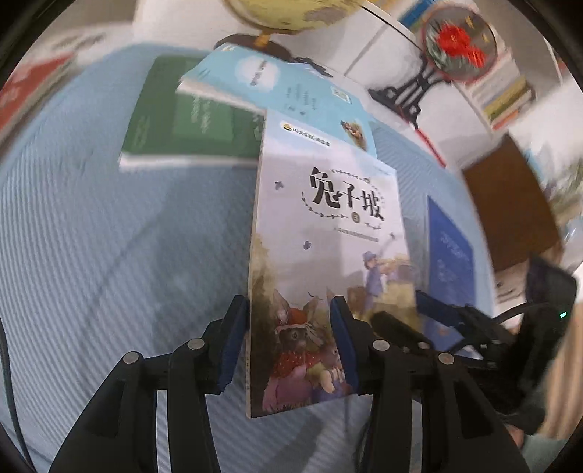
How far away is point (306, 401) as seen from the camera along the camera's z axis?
11.4 centimetres

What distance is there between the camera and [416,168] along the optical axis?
324mm

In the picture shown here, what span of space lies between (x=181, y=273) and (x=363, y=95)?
18.50 inches

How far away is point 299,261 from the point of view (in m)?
0.148

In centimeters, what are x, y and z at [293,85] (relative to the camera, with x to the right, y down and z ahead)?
(0.3, -18.1, 22.6)

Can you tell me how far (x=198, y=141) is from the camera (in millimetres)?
149

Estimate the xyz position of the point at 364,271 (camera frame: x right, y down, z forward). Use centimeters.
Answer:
(5.9, 2.8, 17.4)

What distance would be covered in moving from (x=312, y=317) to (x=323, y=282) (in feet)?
0.086

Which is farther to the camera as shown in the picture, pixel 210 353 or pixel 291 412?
pixel 291 412

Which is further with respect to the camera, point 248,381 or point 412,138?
point 412,138

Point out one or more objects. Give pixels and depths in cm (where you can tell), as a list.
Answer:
- blue mat (106, 237): 10.1 cm
- illustrated rabbit storybook (327, 233): 16.7 cm
- light blue book (284, 90): 21.1 cm
- green book (188, 123): 15.0 cm
- red ornament (456, 38)

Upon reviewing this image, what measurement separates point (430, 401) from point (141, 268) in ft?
0.485

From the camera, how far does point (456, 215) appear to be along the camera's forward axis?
33.9cm

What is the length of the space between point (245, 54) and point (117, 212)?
0.833 ft

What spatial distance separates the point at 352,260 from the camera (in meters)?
0.172

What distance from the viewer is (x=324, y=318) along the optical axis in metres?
0.143

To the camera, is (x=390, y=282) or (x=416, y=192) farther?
(x=416, y=192)

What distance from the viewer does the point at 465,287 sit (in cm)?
26.1
